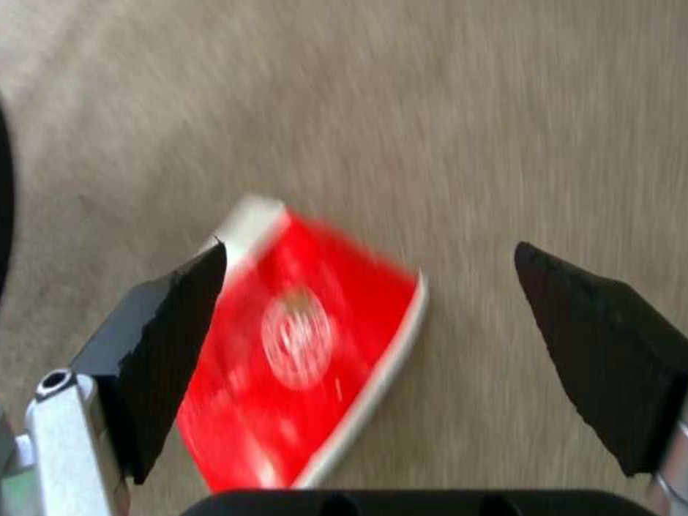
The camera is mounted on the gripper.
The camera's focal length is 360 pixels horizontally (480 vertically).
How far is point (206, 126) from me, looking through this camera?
Roughly 34.2 centimetres

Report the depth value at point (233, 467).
Roughly 18.8 centimetres

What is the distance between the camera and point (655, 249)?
Roughly 22.1 centimetres

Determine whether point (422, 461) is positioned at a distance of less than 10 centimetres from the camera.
Nope

